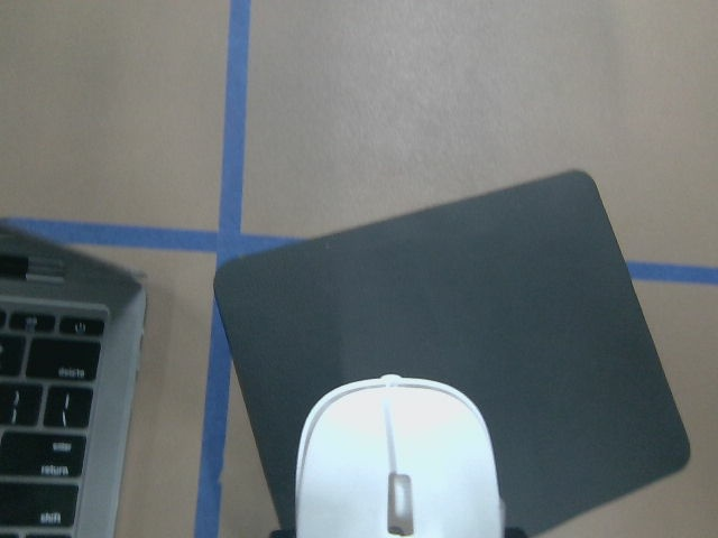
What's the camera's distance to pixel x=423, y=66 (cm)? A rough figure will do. Approximately 28 centimetres.
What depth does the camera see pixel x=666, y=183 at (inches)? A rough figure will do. I'd say 12 inches.
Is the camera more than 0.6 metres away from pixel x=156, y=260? no
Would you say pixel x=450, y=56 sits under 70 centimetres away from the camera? yes
